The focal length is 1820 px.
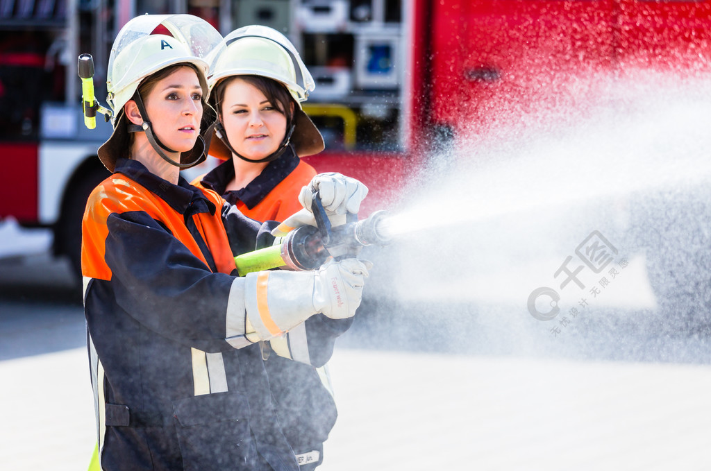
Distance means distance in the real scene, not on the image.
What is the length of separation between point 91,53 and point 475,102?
3689mm

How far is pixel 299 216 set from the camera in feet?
11.5

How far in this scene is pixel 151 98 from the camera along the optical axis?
376 cm

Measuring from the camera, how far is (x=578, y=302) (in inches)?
351

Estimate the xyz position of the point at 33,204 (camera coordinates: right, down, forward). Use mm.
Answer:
(-2399, -228, 13594)

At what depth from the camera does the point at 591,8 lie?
11148 mm

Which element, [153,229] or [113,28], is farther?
[113,28]

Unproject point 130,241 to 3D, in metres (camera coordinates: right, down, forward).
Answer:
(-0.41, 0.01, 3.32)

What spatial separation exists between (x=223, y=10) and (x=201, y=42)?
31.4ft

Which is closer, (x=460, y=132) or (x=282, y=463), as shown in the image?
(x=282, y=463)

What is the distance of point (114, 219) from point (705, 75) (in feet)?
24.2

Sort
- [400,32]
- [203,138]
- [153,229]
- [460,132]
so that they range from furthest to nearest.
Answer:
[400,32]
[460,132]
[203,138]
[153,229]

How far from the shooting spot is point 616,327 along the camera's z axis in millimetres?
11234

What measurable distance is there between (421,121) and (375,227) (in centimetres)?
926

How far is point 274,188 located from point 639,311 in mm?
6418

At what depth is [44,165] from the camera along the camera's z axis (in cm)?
1349

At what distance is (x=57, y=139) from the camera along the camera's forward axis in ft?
44.5

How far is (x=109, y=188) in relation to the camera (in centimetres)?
350

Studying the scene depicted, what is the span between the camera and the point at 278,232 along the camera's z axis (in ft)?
12.2

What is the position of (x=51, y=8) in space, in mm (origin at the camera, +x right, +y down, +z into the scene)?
(-2313, -1728, 13883)

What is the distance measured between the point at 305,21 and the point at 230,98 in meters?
9.27

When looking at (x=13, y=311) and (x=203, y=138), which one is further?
(x=13, y=311)

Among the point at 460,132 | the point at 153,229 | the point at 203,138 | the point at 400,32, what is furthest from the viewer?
the point at 400,32
